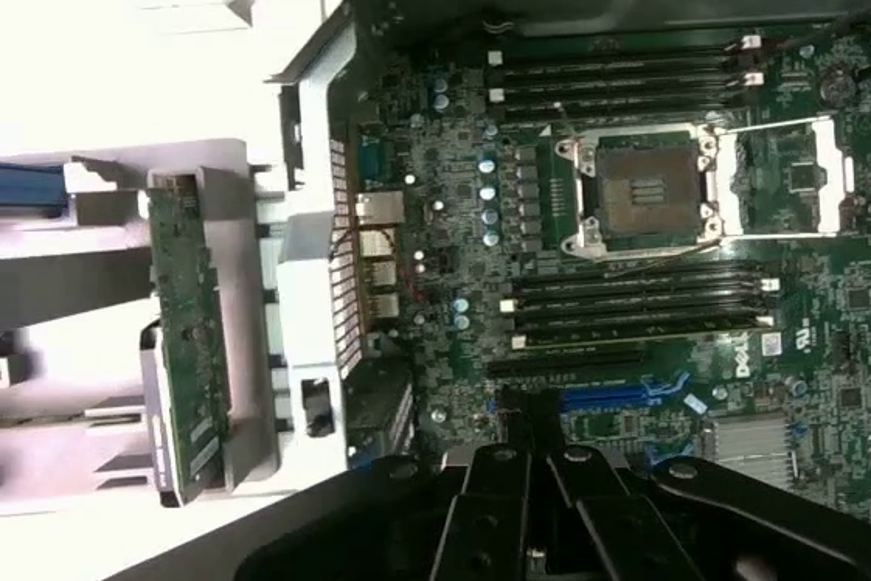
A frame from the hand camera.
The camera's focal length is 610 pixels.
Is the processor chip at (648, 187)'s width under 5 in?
Yes
